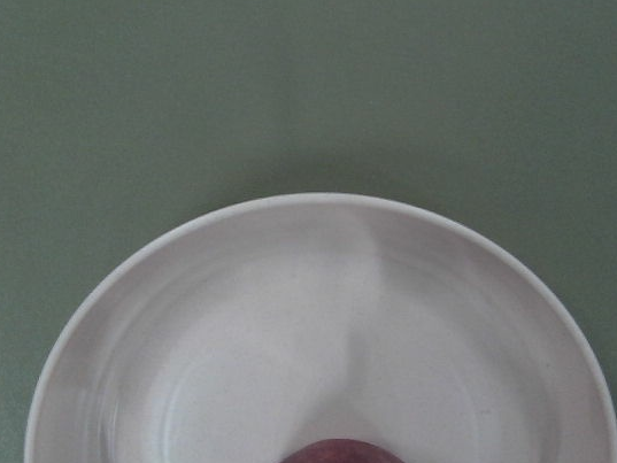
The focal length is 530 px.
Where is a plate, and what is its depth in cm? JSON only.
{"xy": [285, 322], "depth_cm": 19.0}
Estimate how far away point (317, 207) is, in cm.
16.6
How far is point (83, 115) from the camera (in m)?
0.188
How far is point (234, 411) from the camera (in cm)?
19.5
